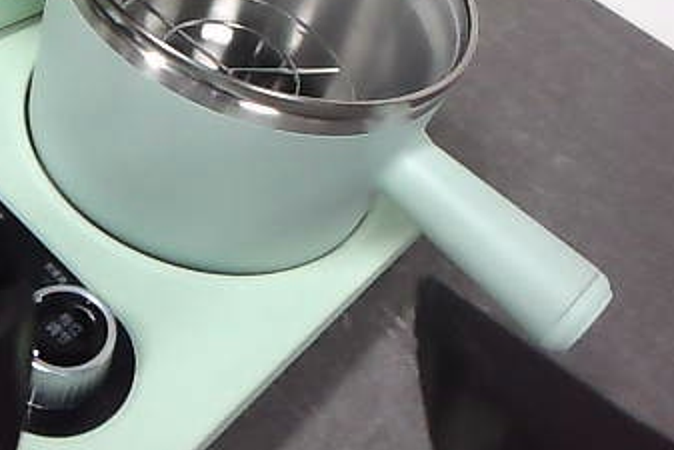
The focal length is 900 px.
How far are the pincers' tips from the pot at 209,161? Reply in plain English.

Close to 17.1 centimetres.

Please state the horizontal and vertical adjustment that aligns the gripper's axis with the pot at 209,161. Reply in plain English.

It's 0.6 centimetres to the left and 5.5 centimetres down.

